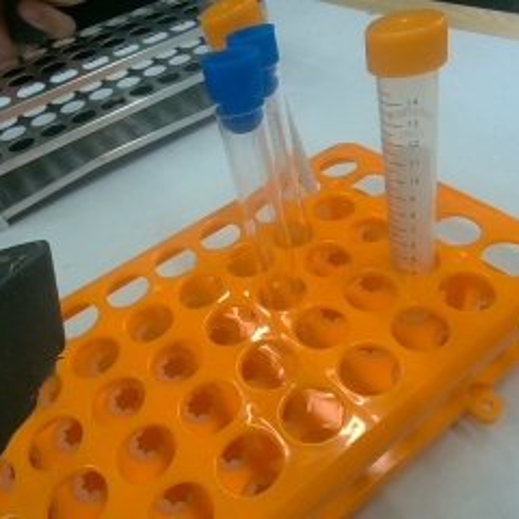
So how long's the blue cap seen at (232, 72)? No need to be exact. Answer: 2 centimeters
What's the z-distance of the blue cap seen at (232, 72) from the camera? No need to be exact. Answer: 12 centimeters
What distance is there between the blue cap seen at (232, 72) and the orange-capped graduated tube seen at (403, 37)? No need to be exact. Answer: 4 centimeters
